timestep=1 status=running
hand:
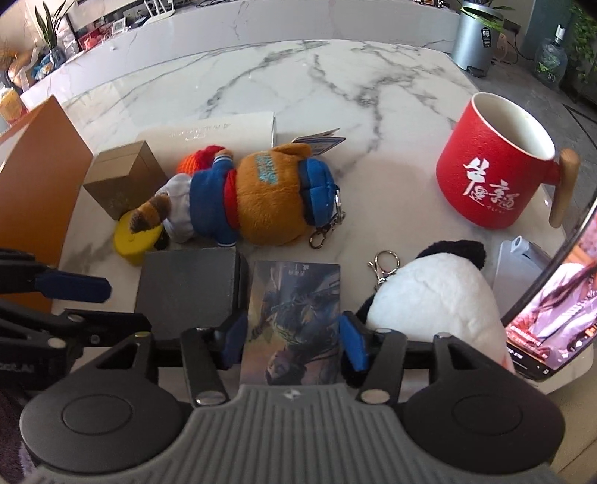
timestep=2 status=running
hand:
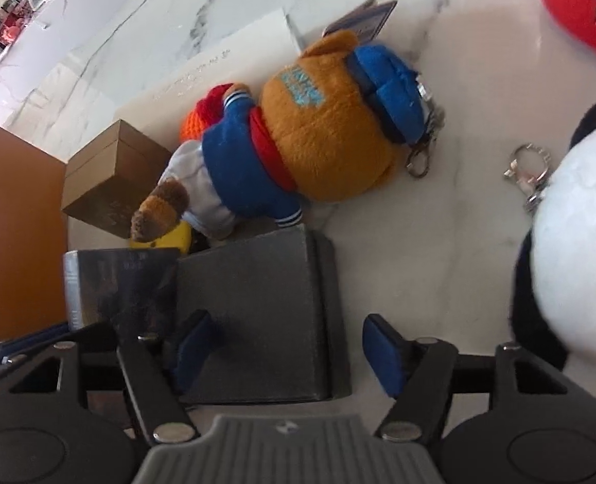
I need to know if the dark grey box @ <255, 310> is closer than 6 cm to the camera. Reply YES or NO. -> NO
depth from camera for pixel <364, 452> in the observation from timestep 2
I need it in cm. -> 5.2 cm
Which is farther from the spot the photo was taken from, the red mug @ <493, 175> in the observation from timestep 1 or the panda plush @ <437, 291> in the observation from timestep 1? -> the red mug
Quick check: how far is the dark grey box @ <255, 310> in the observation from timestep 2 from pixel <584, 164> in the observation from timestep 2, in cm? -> 12.7 cm
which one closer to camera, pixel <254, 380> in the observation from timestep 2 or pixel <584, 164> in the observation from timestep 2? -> pixel <584, 164> in the observation from timestep 2
